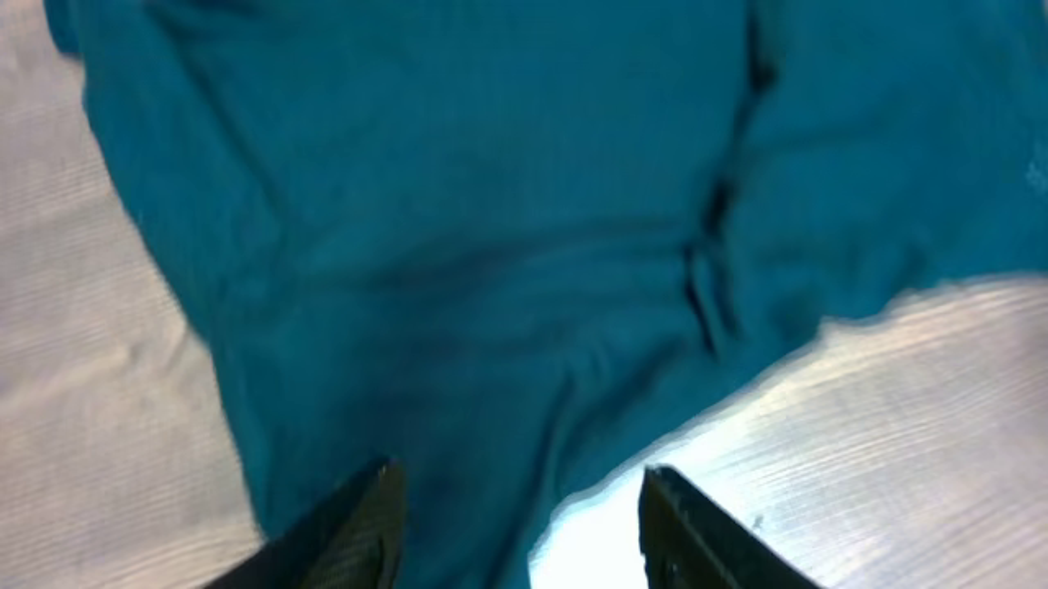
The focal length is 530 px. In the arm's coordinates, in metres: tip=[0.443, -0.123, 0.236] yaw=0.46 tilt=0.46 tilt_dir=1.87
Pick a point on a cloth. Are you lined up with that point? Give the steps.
Cloth: pixel (508, 213)
Where the gripper would land: (493, 349)
Error right in the picture ≈ 0.008 m
Error up in the picture ≈ 0.086 m
Picture right, in the arm's axes = (cos(yaw), sin(yaw)) = (cos(0.46), sin(0.46)) = (0.896, 0.444)
Picture up, in the arm's axes = (-sin(yaw), cos(yaw)) = (-0.444, 0.896)
Move = error right × picture right + error up × picture up = 0.008 × (0.896, 0.444) + 0.086 × (-0.444, 0.896) = (-0.031, 0.081) m
Goal = tip + move = (0.443, -0.123) + (-0.031, 0.081) = (0.412, -0.042) m
Distance to move = √((-0.031)² + 0.081²) = 0.087 m
Lined up (within 0.02 m)? 0.087 ≥ 0.02, so no
